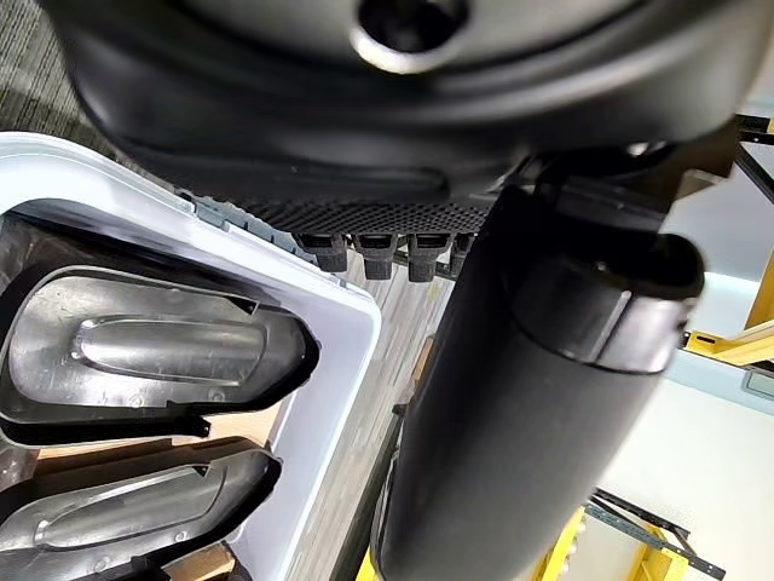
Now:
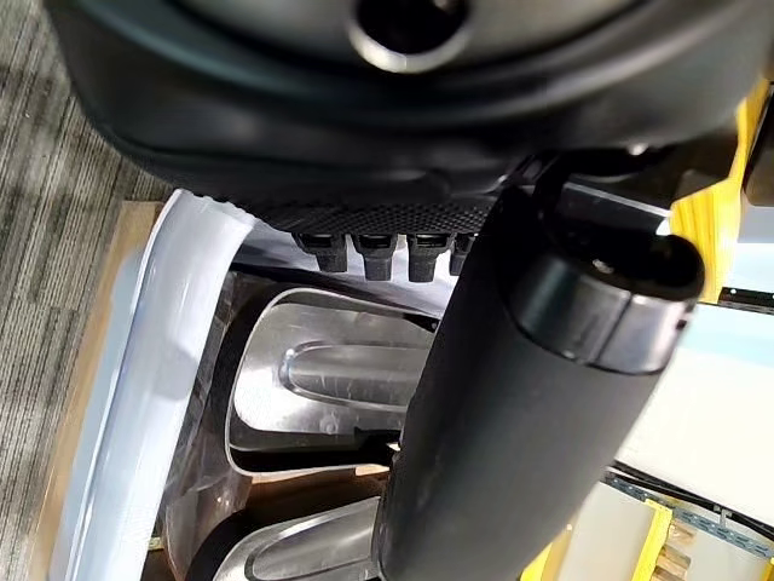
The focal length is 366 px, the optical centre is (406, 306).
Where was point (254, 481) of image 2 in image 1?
[42, 452]
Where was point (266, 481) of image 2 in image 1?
[55, 452]
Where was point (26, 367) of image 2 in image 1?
out of view
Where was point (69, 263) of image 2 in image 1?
out of view
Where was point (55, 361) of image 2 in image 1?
out of view
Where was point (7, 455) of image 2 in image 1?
out of view
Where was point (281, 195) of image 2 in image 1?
on the gripper
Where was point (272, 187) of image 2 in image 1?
on the gripper
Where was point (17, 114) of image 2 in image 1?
out of view
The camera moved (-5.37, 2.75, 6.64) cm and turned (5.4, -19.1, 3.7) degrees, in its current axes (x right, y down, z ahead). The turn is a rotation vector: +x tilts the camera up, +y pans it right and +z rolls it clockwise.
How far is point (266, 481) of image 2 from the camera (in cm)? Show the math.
Match in image 1: (55, 452)
Lens distortion: small
Without the rotation = (55, 452) rotated by (-5.4, 19.1, -3.7) degrees = (238, 473)
Parallax in x = 238 - 266 = -28 px
Pixels from centre = 238 - 406 = -168 px
Depth = (focal length * move right - pixels from centre * move ahead) / parallax = (366 * (-5.37) - (-168) * 6.64) / (-28) = (-1965.42 - (-1115.52)) / (-28) = -849.9 / (-28) = 30.4 cm
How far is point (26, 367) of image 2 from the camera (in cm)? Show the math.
Match in image 1: out of view, so can't triangulate
Depth ~ 48.6 cm
